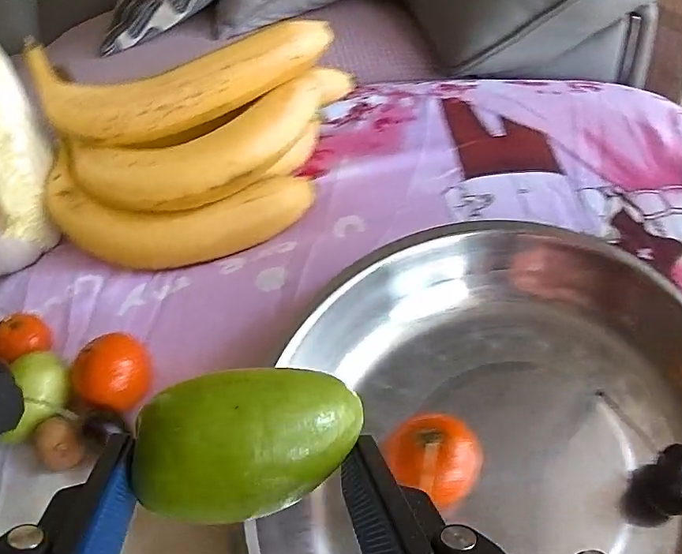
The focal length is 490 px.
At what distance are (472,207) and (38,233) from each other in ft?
0.93

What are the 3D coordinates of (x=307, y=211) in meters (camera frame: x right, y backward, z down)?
(-0.021, -0.308, -0.042)

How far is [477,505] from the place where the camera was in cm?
17.9

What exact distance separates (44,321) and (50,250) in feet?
0.23

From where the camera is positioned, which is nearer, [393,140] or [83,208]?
[83,208]

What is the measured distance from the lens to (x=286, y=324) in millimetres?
244

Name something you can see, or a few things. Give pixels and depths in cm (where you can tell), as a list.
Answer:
- green mango (249, 443): 10.0 cm
- steel plate (527, 266): 23.7 cm
- dark cherry (665, 483)
- tangerine (436, 459): 16.3 cm

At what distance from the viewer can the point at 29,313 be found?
235 millimetres

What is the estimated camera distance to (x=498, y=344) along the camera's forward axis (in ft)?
0.76

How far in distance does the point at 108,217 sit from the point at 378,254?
0.537 ft

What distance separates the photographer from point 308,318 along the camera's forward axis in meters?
0.21

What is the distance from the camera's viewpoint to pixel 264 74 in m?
0.26

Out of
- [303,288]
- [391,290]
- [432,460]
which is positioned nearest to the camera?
[432,460]

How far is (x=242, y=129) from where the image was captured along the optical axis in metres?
0.27

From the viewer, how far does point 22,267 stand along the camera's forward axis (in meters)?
0.29

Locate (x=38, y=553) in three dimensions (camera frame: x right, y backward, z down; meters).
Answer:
(-0.048, -0.059, 0.046)

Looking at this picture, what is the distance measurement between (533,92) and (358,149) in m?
0.19

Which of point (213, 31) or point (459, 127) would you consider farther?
point (213, 31)
